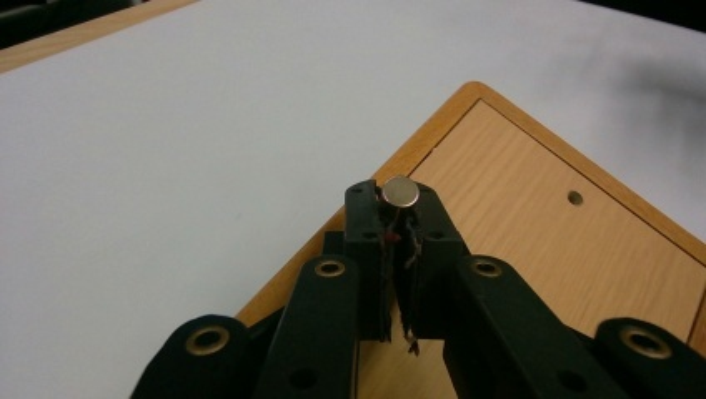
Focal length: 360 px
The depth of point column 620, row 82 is 33.0 cm.
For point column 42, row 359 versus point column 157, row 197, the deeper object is point column 157, row 197.
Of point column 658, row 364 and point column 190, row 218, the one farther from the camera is point column 190, row 218.
